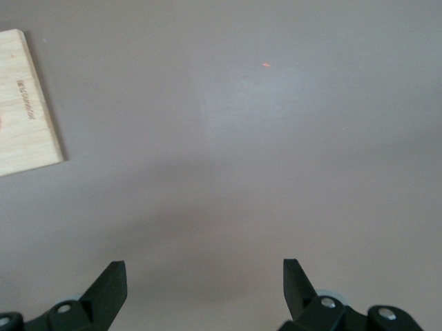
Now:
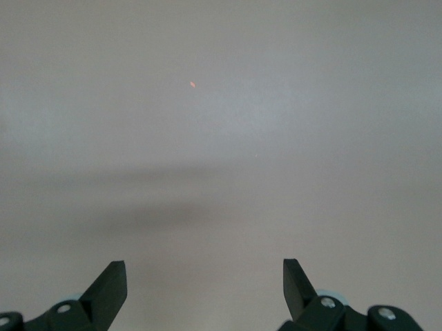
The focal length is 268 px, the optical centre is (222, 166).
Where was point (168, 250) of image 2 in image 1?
[269, 245]
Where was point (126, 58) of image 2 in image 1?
[190, 49]
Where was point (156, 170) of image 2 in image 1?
[243, 164]
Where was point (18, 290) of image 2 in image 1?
[122, 314]
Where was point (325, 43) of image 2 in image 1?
out of view
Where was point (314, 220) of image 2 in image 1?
[415, 184]
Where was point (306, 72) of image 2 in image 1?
[386, 26]
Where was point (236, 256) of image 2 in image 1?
[339, 237]
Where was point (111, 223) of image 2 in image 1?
[205, 229]
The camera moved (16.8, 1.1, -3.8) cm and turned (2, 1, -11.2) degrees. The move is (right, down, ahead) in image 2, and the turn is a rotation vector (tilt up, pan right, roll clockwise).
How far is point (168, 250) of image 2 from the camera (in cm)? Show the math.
Same point in image 1: (269, 245)
Lens distortion: small
Corrected for the turn = (269, 245) rotated by (-2, -1, 11.2) degrees = (247, 262)
Shift in x = 247 - 168 = 79 px
Pixels from centre = 247 - 222 = 25 px
Depth = (focal length * move right - pixels from centre * move ahead) / shift = (268 * 16.8 - 25 * (-3.8)) / 79 = (4502.4 - (-95)) / 79 = 4597.4 / 79 = 58.2 cm
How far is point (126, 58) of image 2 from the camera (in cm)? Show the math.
Same point in image 1: (190, 49)
Lens distortion: small
Corrected for the turn = (190, 49) rotated by (-2, -1, 11.2) degrees = (208, 55)
Shift in x = 208 - 126 = 82 px
Pixels from centre = 208 - 222 = -14 px
Depth = (focal length * move right - pixels from centre * move ahead) / shift = (268 * 16.8 - (-14) * (-3.8)) / 82 = (4502.4 - 53.2) / 82 = 4449.2 / 82 = 54.3 cm
